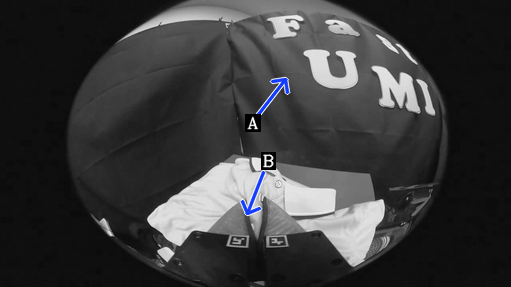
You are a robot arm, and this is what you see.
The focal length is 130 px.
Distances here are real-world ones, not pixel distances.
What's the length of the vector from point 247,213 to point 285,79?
~77.4 centimetres
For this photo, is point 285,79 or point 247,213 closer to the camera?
point 247,213
